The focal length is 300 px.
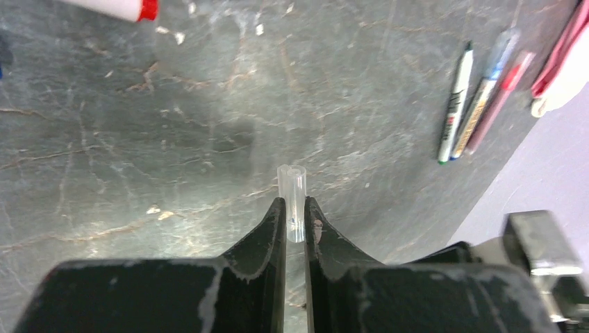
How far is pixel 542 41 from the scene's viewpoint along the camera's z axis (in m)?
0.326

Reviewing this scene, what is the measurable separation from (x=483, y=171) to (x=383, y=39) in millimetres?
417

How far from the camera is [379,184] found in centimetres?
26.3

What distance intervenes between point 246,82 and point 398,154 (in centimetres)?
16.8

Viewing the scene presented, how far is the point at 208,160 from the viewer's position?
13.7 centimetres

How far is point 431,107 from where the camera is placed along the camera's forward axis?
0.247 m

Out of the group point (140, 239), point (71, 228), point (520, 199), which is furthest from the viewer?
point (520, 199)

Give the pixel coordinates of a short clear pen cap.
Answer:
(292,188)

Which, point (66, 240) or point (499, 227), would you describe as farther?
point (499, 227)

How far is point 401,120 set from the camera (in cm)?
22.6

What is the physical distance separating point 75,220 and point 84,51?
0.064 metres

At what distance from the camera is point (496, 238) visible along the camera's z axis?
0.728 feet

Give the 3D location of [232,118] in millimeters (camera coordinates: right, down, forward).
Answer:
(-29, -22, 132)

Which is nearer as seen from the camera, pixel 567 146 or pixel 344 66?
pixel 344 66

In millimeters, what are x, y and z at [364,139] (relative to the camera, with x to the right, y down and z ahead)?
(45, -20, 208)

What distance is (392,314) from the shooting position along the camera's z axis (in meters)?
0.031

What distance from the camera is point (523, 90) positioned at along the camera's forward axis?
38.2 cm

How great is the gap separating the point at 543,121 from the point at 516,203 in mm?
165
